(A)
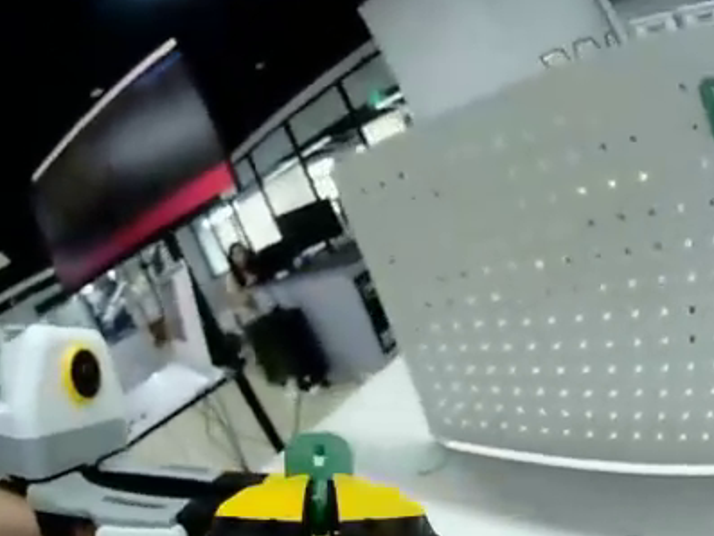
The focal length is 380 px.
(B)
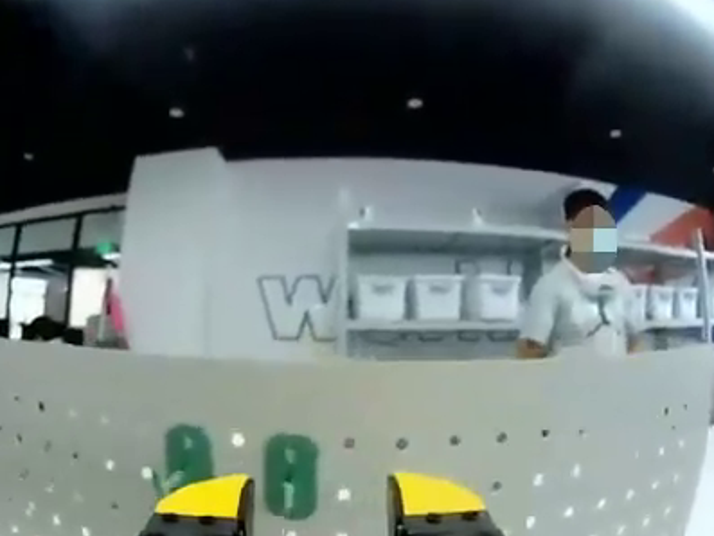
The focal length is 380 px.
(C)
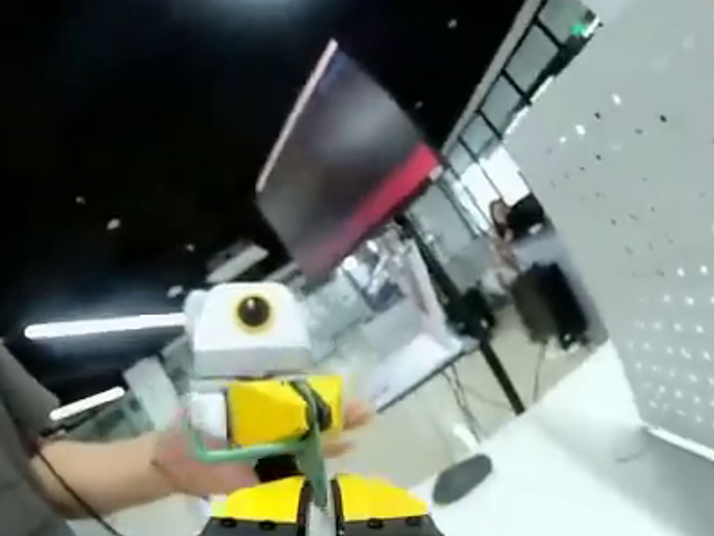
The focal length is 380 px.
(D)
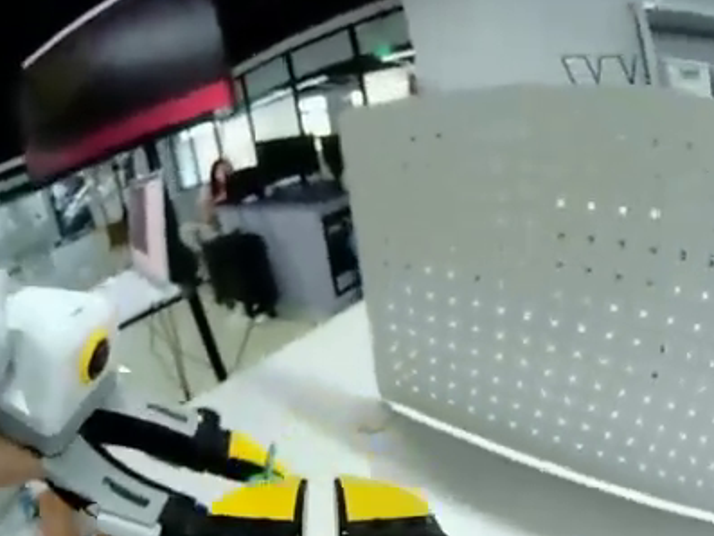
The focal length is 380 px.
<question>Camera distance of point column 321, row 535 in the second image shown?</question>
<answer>About 15.4 cm.</answer>
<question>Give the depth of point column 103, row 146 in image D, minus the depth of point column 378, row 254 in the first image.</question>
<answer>19.0 cm.</answer>
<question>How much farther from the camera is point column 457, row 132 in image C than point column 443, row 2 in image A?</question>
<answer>310.4 cm.</answer>
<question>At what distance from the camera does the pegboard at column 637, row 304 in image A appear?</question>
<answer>About 24.0 cm.</answer>
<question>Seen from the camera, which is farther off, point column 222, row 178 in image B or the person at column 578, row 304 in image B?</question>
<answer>Point column 222, row 178 in image B.</answer>
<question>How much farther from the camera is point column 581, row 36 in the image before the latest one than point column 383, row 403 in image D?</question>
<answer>220.4 cm.</answer>
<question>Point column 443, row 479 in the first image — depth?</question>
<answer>About 39.5 cm.</answer>
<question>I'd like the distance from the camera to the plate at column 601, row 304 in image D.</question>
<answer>About 25.9 cm.</answer>
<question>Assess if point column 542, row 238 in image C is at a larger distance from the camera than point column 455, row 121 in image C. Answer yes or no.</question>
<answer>No.</answer>
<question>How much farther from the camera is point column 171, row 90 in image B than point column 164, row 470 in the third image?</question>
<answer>181.0 cm.</answer>
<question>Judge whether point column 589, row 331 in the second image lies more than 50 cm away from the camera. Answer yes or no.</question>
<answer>Yes.</answer>
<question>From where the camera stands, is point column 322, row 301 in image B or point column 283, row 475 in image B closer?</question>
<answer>Point column 283, row 475 in image B.</answer>
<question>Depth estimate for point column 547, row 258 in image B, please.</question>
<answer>About 272.1 cm.</answer>
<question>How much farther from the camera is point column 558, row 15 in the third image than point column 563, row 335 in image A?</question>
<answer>245.4 cm.</answer>
